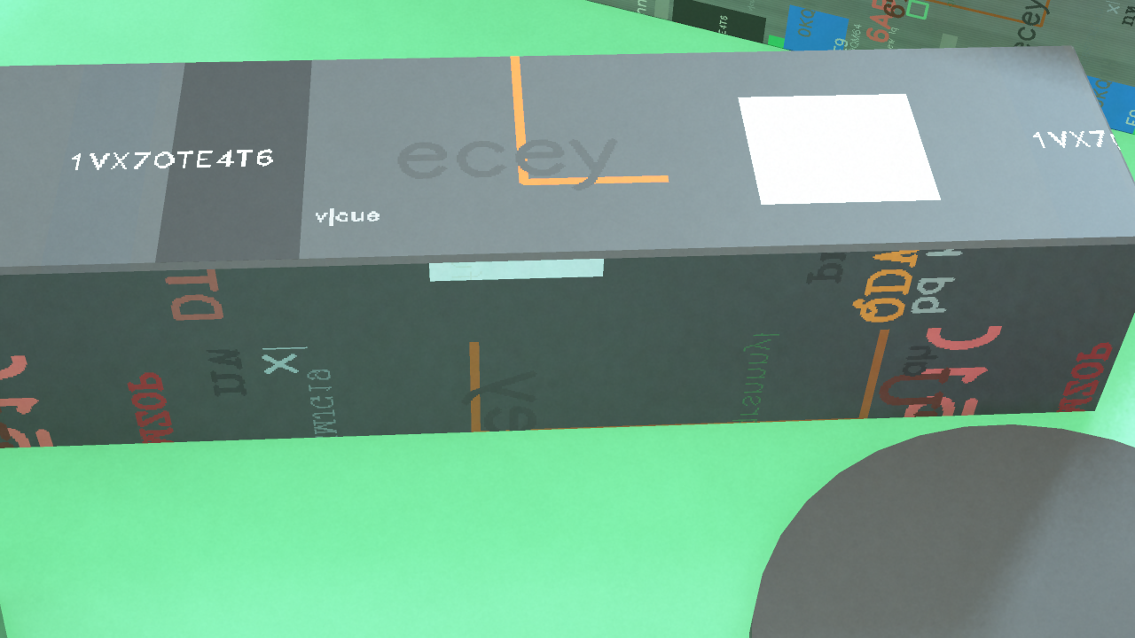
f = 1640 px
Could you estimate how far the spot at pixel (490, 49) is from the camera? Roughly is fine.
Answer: 13 in
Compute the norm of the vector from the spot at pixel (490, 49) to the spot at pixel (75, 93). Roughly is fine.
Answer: 4 in
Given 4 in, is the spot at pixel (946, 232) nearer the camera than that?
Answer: No
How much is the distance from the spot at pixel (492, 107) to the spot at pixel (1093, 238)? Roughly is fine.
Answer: 4 in
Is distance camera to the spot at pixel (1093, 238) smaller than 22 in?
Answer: Yes
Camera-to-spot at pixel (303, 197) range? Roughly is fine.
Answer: 9 in
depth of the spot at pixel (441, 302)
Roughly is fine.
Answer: 9 in
